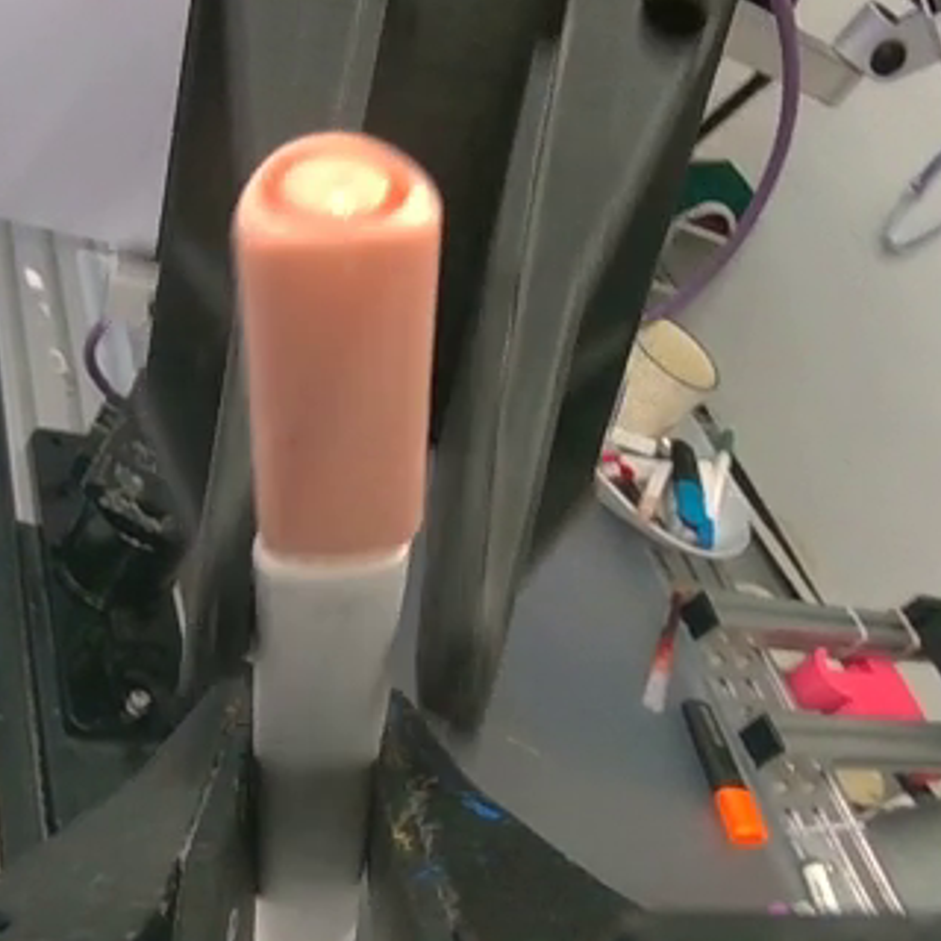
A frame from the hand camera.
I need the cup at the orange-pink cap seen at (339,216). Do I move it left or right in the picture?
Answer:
left
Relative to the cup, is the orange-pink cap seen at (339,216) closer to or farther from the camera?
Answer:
closer
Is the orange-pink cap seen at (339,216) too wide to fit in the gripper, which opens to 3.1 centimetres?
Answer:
nope
